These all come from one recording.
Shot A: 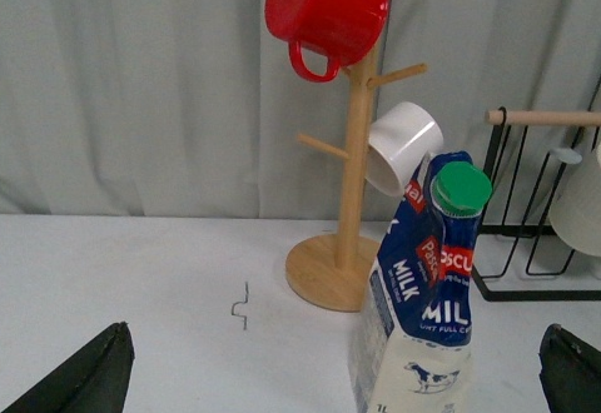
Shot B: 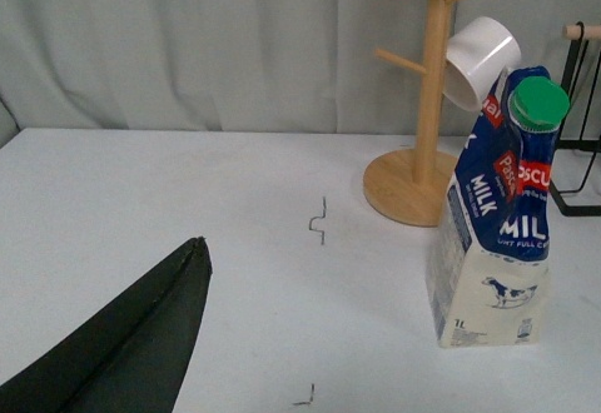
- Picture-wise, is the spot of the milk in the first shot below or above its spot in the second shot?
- Below
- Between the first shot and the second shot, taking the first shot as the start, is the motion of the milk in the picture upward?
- Yes
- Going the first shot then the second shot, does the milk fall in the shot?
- No
